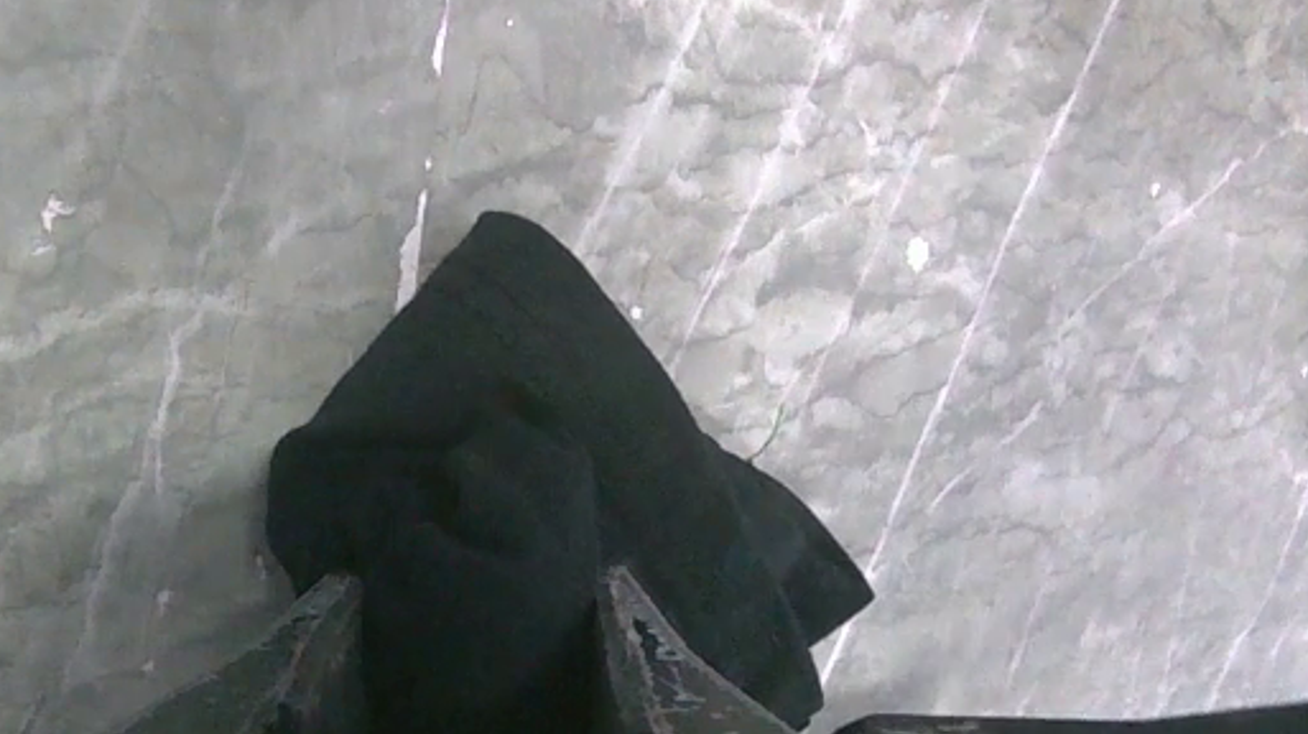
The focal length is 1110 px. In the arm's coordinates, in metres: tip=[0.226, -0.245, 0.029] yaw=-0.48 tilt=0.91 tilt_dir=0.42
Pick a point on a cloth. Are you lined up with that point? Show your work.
Cloth: at (523, 444)
Where the gripper would land, going straight down: (487, 579)
Offset right in the image ≈ 0.005 m
Offset up in the image ≈ 0.018 m
Image right, in the arm's axes = (cos(yaw), sin(yaw)) = (cos(-0.48), sin(-0.48)) = (0.887, -0.462)
Image up, in the arm's axes = (-sin(yaw), cos(yaw)) = (0.462, 0.887)
Move = offset right * image right + offset up * image up = 0.005 * (0.887, -0.462) + 0.018 * (0.462, 0.887) = (0.013, 0.014) m
Target = tip + move = (0.226, -0.245) + (0.013, 0.014) = (0.239, -0.231) m
Length of the move = sqrt(0.013^2 + 0.014^2) = 0.019 m
Lined up (within 0.02 m)? 0.019 < 0.02, so yes
